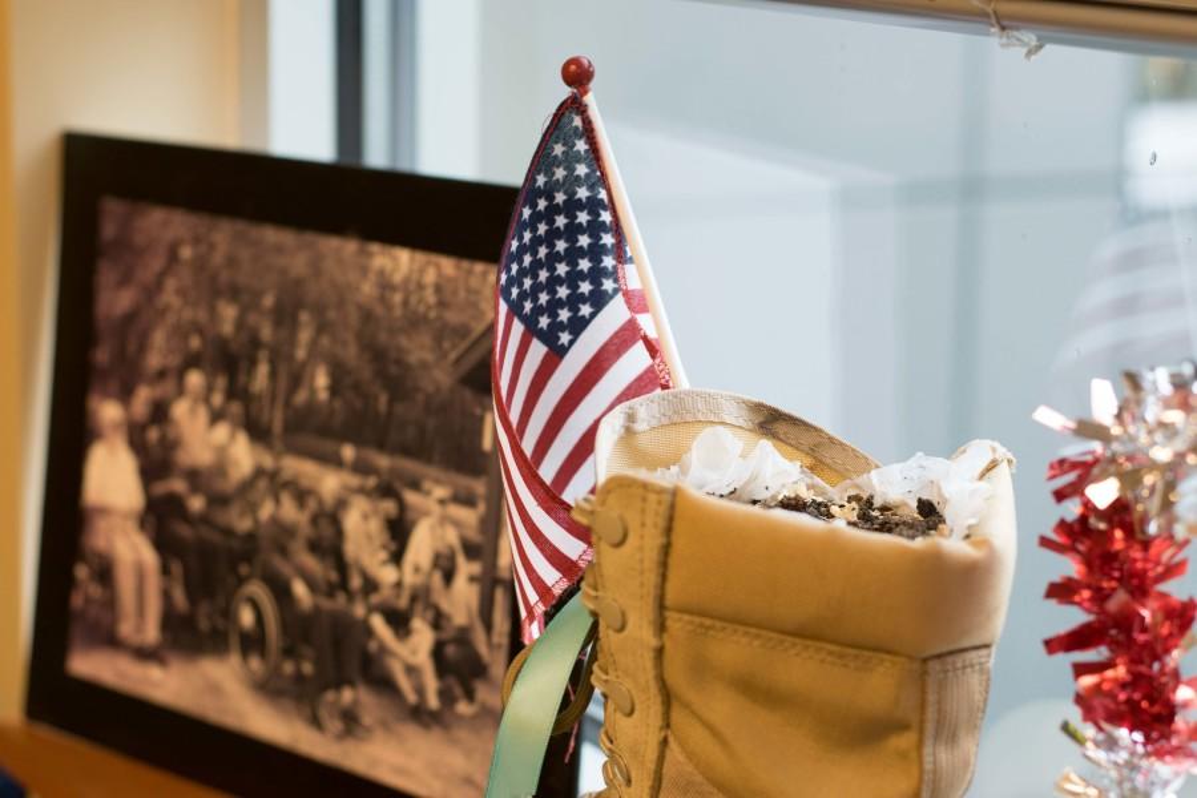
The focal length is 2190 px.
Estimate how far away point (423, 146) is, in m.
1.182
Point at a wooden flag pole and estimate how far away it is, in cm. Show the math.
Pixel: (625, 216)
Edge pixels: (575, 56), (681, 386)
Span in pixels = sqrt((681 - 575)^2 + (386 - 56)^2) = 347 px
Actual span ≈ 12.7 cm
Depth = focal length * actual span / span in pixels = 2190 * 12.7 / 347 = 80.2 cm
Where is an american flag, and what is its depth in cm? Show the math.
Pixel: (563, 353)
Edge pixels: (535, 636), (579, 97)
Span in pixels = sqrt((579 - 535)^2 + (636 - 97)^2) = 541 px
Actual span ≈ 19.8 cm
Depth = focal length * actual span / span in pixels = 2190 * 19.8 / 541 = 80.2 cm
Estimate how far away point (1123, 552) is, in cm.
68.0
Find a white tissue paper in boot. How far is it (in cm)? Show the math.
Pixel: (881, 483)
Edge pixels: (660, 470), (990, 488)
Span in pixels = sqrt((990 - 660)^2 + (488 - 470)^2) = 330 px
Actual span ≈ 10.7 cm
Depth = focal length * actual span / span in pixels = 2190 * 10.7 / 330 = 71.0 cm
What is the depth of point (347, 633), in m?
1.041
